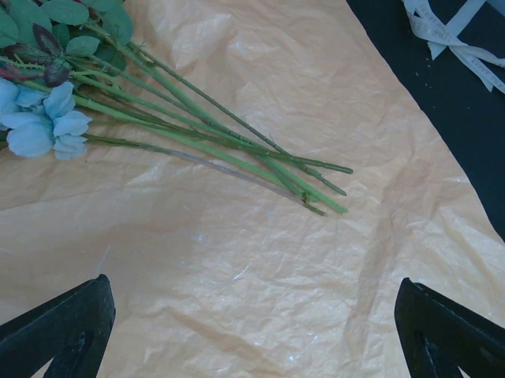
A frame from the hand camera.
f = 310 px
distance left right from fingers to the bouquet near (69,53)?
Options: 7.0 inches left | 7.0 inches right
7.0 inches left

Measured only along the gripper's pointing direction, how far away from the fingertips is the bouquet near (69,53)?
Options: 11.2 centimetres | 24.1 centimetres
24.1 centimetres

